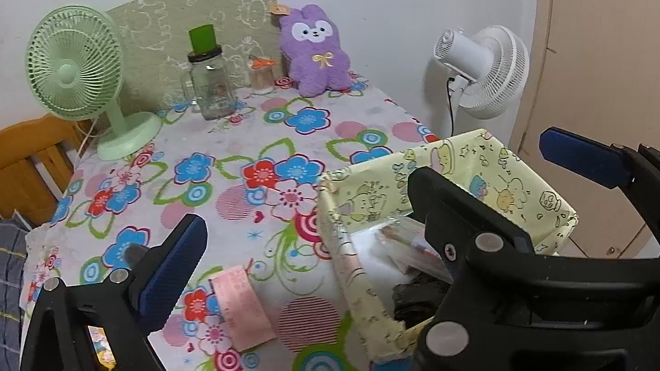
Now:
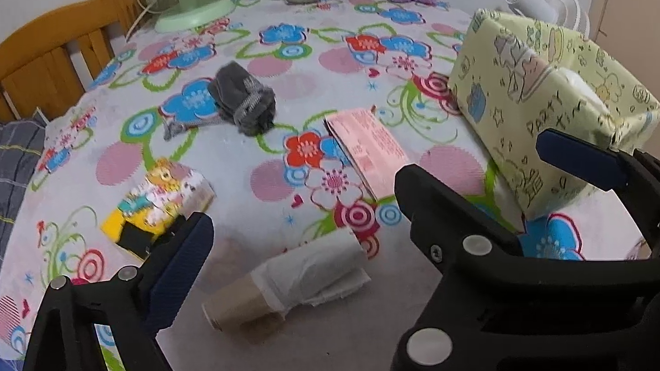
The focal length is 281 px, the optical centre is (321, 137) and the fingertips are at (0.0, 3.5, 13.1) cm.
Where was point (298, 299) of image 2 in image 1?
out of view
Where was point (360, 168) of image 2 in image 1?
[229, 326]
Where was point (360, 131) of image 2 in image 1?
[231, 293]
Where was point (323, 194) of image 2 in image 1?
[206, 343]
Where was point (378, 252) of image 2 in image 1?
out of view
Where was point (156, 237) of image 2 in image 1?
[111, 370]
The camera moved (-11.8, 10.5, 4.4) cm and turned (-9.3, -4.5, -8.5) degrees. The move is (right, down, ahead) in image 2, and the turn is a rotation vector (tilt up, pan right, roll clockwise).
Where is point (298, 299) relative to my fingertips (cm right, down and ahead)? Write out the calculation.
Match in image 1: out of view, so can't triangulate
Depth by eye ≈ 12.5 cm
Right of the camera ≈ -1.2 cm
Down from the camera ≈ 8.2 cm
Offset = (right, down, depth) - fingertips = (-1.2, 8.2, 12.5) - (0.0, 3.5, 13.1) = (-1.2, 4.7, -0.6) cm
Between the fingers? no
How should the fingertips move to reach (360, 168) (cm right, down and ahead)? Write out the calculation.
Match in image 1: (229, 326)
Lens distortion: too large to triangulate
Depth by eye ≈ 19.3 cm
Right of the camera = (x - centre x) · depth / focal length = (360 - 321) · 19.3 / 281 = 2.7 cm
Down from the camera = (y - centre y) · depth / focal length = (168 - 137) · 19.3 / 281 = 2.1 cm
Offset = (right, down, depth) - fingertips = (2.7, 2.1, 19.3) - (0.0, 3.5, 13.1) = (2.7, -1.4, 6.2) cm
Between the fingers? no
